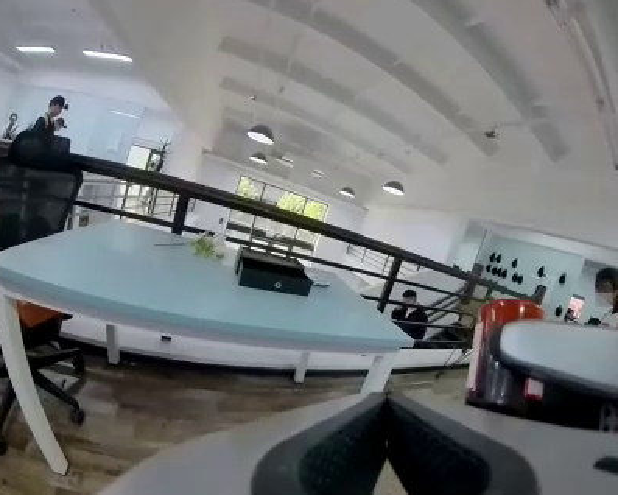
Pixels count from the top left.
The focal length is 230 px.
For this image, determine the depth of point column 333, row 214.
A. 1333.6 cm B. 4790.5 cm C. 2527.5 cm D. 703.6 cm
D.
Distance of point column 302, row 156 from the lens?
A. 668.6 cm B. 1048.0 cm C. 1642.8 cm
A.
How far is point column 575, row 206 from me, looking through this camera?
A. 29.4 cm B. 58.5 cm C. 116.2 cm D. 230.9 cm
D.
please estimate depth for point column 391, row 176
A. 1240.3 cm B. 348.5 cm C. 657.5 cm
C.
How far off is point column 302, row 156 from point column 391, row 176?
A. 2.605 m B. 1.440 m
A.
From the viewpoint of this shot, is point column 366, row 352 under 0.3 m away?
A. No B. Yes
A.
